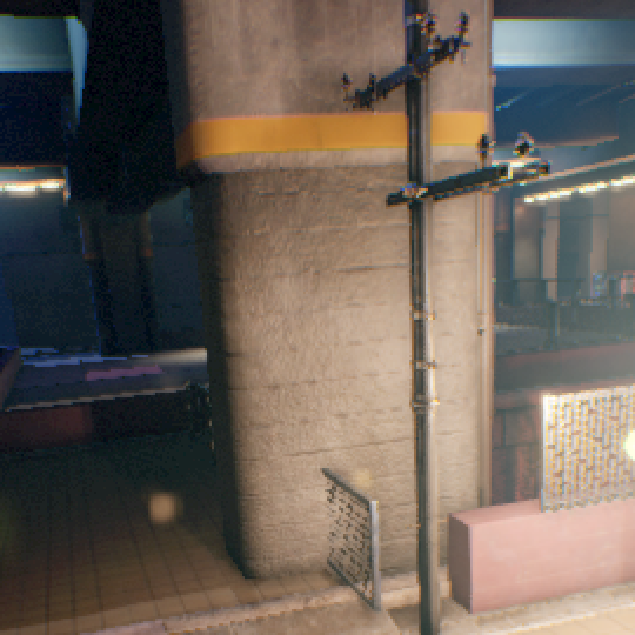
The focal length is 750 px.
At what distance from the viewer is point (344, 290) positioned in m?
8.51

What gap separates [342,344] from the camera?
8520 mm

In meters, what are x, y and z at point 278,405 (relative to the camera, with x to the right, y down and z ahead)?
(-0.44, 1.02, 8.30)

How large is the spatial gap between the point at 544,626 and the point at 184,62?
664cm

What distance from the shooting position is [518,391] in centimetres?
1962

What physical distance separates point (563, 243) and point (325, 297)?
192 ft

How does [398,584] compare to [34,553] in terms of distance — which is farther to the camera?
[34,553]

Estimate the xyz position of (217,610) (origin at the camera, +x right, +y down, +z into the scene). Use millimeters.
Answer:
(-1053, 3077, 7415)

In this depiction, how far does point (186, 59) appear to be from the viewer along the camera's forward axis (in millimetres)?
8069

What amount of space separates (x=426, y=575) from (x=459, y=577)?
0.86m

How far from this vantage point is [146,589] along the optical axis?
8.22 metres

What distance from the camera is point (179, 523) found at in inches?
418

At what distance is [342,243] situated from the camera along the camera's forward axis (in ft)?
27.8

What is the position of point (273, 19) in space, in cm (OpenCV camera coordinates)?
(-45, -274, 813)

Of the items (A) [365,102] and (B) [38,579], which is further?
(B) [38,579]

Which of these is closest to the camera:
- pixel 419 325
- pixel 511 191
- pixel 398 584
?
pixel 419 325

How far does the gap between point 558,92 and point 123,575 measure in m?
28.1

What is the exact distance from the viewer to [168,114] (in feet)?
49.0

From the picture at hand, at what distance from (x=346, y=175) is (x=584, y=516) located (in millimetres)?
4381

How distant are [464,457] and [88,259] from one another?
31.3m

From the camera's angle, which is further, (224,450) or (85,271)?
(85,271)

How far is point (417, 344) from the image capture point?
22.5 ft

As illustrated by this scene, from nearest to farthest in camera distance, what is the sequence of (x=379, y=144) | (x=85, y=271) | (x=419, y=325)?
1. (x=419, y=325)
2. (x=379, y=144)
3. (x=85, y=271)
